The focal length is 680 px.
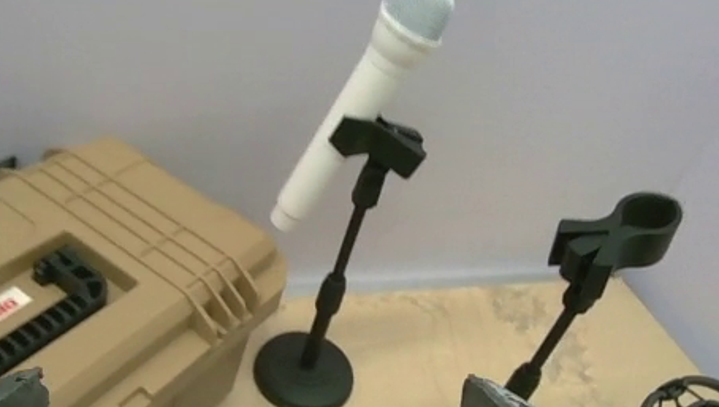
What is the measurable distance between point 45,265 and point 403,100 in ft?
1.334

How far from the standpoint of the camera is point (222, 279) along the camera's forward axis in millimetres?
511

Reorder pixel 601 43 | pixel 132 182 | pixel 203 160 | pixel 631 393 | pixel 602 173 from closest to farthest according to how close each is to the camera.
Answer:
pixel 132 182, pixel 203 160, pixel 601 43, pixel 631 393, pixel 602 173

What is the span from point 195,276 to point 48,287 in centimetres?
10.7

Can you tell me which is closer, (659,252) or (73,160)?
(659,252)

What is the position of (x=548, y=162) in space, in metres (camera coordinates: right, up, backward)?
(0.230, 0.048, -0.878)

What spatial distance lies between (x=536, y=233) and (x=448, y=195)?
17.9 cm

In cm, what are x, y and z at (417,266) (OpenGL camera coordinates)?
(7.4, -8.6, -92.0)

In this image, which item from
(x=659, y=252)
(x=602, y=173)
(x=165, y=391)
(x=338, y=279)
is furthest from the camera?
(x=602, y=173)

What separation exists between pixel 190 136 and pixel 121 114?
7.2 cm

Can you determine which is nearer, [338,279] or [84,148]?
[84,148]

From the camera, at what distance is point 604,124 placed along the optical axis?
0.868 metres

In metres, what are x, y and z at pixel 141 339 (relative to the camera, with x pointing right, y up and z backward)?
(-0.149, -0.093, -0.446)

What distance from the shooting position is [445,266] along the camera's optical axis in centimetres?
94.0

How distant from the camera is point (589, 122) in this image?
859mm

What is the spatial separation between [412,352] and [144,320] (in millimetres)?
421

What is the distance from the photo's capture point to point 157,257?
50.4 cm

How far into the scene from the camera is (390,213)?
2.750 ft

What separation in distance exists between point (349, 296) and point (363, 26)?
339 mm

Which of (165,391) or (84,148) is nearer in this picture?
(165,391)

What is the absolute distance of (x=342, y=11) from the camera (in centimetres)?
64.9

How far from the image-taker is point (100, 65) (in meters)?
0.597

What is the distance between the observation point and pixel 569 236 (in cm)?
52.1
